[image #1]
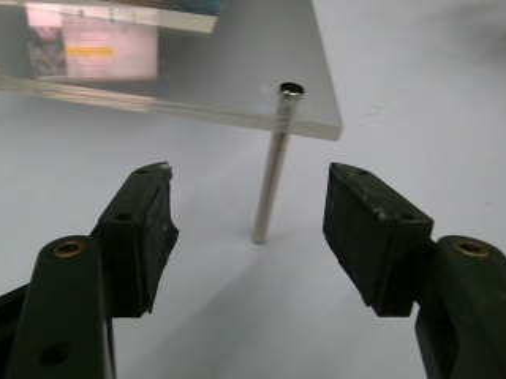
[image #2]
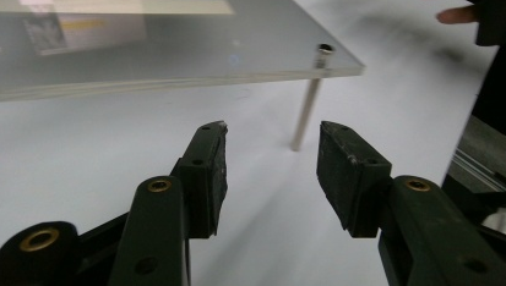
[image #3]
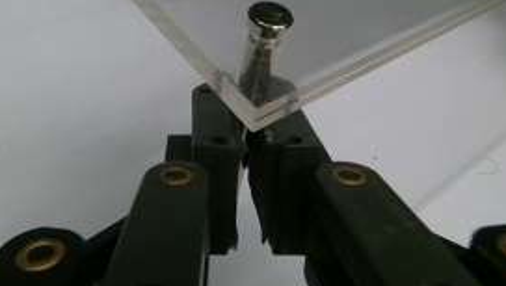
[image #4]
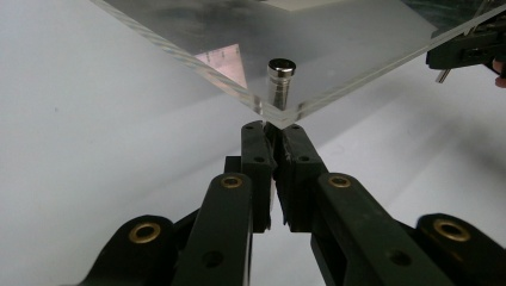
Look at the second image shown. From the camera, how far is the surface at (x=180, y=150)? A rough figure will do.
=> Approximately 16cm.
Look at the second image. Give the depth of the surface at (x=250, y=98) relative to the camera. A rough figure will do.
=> Approximately 20cm.
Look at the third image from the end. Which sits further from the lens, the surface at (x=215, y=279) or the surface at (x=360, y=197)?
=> The surface at (x=215, y=279).
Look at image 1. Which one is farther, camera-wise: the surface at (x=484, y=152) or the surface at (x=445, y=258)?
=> The surface at (x=484, y=152).
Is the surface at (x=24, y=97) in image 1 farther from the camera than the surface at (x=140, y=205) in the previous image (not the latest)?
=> Yep.
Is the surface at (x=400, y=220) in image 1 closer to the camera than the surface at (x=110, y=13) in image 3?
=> Yep.
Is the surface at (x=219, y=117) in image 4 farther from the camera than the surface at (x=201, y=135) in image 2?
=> Yep.
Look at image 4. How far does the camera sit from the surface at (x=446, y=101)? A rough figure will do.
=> Approximately 33cm.
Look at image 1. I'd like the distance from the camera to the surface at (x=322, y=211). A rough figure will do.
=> Approximately 17cm.
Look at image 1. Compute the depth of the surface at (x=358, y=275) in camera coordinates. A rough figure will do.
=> Approximately 9cm.
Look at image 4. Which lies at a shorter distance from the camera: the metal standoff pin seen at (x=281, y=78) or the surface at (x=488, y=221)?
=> The metal standoff pin seen at (x=281, y=78).
